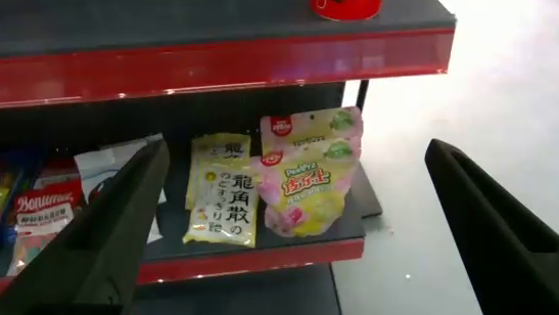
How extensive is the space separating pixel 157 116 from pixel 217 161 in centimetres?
17.6

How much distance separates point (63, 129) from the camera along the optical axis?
72.8 cm

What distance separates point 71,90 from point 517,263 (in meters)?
0.318

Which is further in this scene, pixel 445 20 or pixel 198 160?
pixel 198 160

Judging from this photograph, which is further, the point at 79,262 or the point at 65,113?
the point at 65,113

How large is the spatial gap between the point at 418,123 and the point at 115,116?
126.4cm

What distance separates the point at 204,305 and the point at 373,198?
692mm

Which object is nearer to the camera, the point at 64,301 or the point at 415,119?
the point at 64,301

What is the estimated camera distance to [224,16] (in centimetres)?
30.2

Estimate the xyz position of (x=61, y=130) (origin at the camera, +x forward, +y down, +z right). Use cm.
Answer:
(72.7, -6.0, -48.4)

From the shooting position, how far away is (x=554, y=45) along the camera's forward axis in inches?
75.12

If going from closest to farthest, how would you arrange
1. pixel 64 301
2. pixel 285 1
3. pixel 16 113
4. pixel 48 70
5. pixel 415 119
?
1. pixel 64 301
2. pixel 48 70
3. pixel 285 1
4. pixel 16 113
5. pixel 415 119

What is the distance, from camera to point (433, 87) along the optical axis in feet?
5.529

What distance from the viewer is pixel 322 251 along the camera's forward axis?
632 millimetres

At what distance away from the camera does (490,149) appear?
1.461 metres

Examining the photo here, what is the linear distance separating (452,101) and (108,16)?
1.646 m

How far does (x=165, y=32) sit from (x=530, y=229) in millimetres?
285

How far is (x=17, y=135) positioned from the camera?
72.0cm

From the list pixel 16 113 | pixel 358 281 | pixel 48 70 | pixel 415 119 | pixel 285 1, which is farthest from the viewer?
pixel 415 119

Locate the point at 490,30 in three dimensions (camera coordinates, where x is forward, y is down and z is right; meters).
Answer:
(1.997, -0.740, 1.221)

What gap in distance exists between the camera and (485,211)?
0.298ft

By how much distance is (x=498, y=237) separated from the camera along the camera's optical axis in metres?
0.085

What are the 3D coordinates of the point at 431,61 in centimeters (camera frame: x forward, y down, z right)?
(31.3, -8.7, 13.9)
